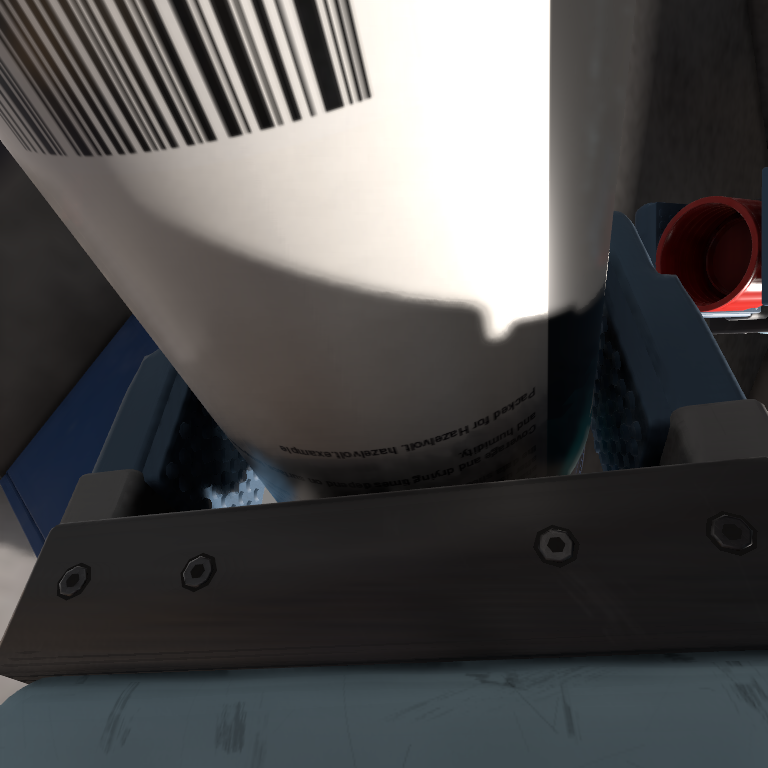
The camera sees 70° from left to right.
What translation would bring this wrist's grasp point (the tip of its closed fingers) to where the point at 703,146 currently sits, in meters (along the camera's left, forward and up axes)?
(-0.632, 0.961, 0.457)

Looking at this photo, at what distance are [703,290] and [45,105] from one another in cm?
19.6

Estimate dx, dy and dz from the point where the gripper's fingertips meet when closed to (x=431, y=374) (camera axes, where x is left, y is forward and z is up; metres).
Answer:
(0.000, -0.066, -0.016)

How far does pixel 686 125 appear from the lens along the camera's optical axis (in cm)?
102.5

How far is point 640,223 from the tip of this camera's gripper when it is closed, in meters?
0.110

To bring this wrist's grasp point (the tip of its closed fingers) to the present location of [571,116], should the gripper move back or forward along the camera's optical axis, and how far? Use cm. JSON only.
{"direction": "back", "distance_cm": 7.9}

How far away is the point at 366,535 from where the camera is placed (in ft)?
0.218

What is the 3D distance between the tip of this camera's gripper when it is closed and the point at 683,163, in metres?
1.149

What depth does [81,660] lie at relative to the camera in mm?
64

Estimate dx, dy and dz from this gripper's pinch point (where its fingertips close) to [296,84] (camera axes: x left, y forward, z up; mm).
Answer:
(11, -91, 5)

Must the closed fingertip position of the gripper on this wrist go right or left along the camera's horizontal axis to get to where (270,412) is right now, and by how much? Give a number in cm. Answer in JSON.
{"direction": "left", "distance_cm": 2.0}

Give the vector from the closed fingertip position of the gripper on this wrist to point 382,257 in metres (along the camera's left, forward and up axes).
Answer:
(0.005, -0.079, -0.005)

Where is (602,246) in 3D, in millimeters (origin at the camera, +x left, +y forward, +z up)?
(-29, 72, 18)

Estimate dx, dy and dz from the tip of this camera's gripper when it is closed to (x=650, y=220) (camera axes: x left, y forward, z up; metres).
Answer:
(-0.085, 0.056, 0.039)

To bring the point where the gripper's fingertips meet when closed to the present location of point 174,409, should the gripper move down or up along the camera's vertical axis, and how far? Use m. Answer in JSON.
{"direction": "down", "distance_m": 0.022}

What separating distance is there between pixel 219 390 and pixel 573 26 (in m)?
0.056

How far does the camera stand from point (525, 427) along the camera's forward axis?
81 millimetres

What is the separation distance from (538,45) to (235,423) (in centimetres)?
6.0

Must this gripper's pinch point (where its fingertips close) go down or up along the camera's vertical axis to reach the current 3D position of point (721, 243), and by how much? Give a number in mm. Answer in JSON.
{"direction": "up", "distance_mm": 30}

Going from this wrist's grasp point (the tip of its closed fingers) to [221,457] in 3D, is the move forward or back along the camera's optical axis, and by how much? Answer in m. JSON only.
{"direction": "back", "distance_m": 0.020}
